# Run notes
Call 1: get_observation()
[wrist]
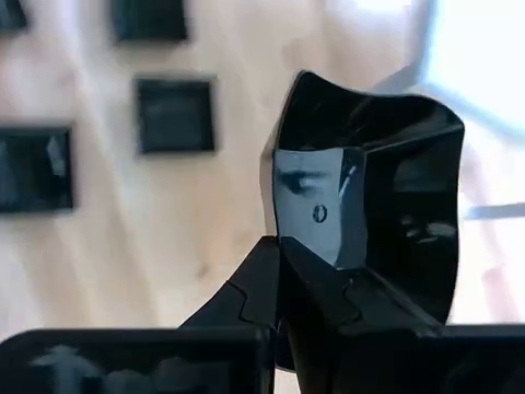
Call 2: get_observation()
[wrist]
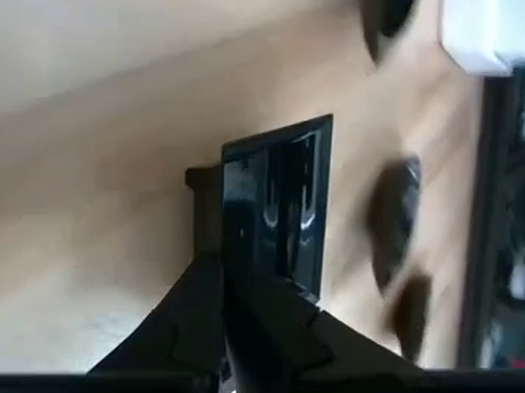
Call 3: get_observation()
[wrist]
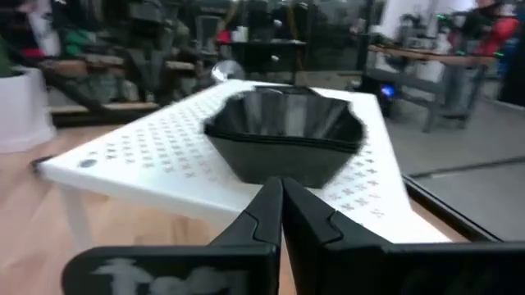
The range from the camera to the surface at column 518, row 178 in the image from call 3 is 2294 mm.
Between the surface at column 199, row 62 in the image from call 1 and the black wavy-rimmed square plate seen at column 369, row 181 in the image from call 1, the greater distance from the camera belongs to the surface at column 199, row 62 in the image from call 1.
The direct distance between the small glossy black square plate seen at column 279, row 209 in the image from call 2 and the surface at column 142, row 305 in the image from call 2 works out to 51 mm.
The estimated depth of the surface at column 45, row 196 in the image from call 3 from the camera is 384 mm.
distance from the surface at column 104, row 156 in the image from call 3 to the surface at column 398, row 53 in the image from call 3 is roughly 3981 mm
